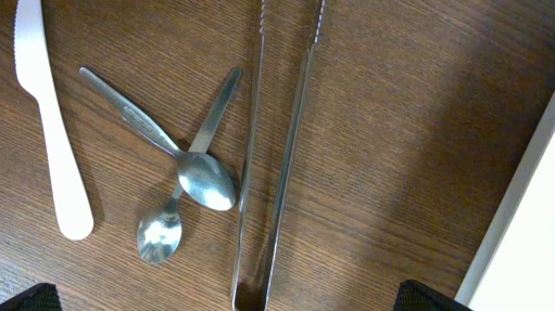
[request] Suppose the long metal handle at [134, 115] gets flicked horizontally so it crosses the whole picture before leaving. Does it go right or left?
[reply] right
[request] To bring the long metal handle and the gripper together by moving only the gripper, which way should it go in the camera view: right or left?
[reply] left
